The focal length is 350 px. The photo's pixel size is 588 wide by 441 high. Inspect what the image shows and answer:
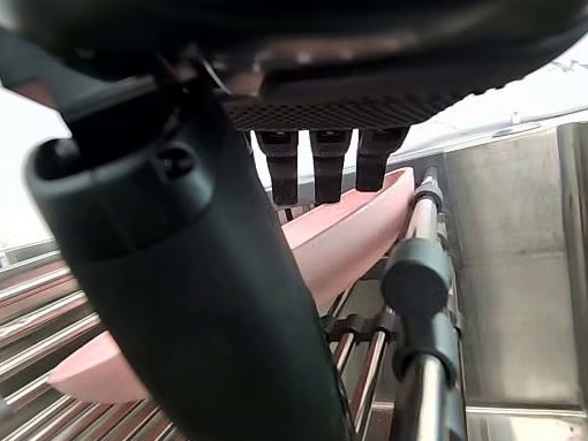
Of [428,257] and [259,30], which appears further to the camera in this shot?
[428,257]

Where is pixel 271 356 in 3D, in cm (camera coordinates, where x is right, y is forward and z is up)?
(-0.4, 6.0, -2.3)

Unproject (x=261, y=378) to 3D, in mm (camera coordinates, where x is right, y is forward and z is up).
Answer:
(-6, 61, -27)

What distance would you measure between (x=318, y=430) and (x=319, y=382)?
0.034 feet

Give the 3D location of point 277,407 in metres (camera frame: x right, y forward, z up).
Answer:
(-0.003, 0.064, -0.034)

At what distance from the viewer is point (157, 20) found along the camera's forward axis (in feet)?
0.150

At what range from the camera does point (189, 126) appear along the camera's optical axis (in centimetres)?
5.2

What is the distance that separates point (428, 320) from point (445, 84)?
0.189 ft

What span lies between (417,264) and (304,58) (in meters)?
0.059

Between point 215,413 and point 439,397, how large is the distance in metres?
0.047

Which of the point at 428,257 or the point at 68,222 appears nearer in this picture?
the point at 68,222

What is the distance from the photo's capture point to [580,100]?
295mm

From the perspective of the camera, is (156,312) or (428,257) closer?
(156,312)

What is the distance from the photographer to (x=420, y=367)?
0.082 metres

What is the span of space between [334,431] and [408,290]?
1.47 inches

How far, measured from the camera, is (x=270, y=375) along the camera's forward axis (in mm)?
61

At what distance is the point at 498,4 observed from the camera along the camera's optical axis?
46 mm

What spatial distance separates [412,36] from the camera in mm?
49

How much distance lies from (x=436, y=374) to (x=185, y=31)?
0.273 feet

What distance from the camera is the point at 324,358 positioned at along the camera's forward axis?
0.069 meters

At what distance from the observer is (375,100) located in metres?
0.067
